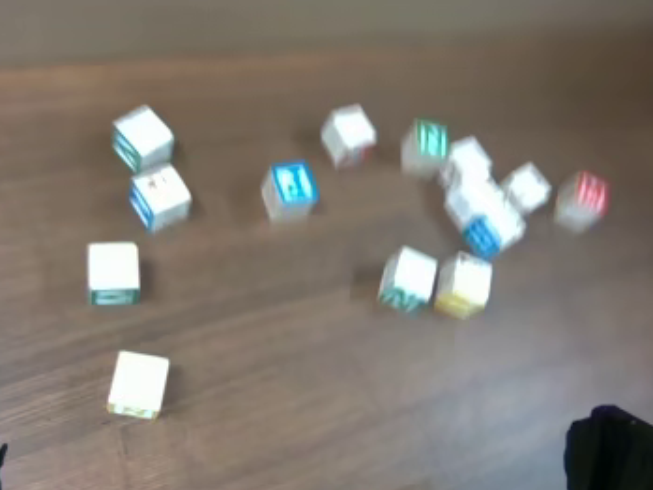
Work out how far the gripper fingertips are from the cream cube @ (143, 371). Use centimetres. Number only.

27.9

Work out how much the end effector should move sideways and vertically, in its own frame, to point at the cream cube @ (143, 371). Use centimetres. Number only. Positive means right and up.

-8.7, -16.2

